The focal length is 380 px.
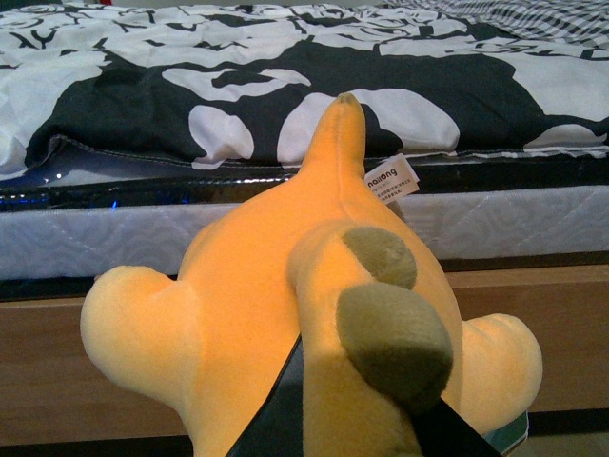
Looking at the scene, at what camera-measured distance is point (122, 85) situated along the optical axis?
0.276m

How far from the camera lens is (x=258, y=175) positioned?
0.243m

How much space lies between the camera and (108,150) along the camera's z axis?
0.233 m

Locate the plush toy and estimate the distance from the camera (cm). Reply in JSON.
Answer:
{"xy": [258, 276], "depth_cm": 12.1}

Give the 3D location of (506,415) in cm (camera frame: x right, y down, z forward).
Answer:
(7.2, 6.5, 13.4)

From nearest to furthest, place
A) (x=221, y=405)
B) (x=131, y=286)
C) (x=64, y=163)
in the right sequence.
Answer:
(x=221, y=405) → (x=131, y=286) → (x=64, y=163)

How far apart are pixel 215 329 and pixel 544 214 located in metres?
0.249

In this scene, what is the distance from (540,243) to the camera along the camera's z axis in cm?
27.6

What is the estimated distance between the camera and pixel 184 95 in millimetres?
261

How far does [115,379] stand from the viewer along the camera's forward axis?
12.7 cm

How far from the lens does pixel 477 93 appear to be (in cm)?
26.3

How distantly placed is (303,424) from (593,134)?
11.39 inches

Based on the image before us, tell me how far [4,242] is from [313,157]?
215 mm

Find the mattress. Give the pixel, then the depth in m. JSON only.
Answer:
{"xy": [143, 236], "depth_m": 0.249}

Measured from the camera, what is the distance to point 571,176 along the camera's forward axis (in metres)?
0.257

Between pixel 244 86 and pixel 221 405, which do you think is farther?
pixel 244 86

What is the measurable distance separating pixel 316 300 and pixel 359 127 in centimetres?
14.3

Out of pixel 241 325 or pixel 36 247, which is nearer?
pixel 241 325

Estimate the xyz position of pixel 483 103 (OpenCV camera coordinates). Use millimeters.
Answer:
(123, -88, 257)
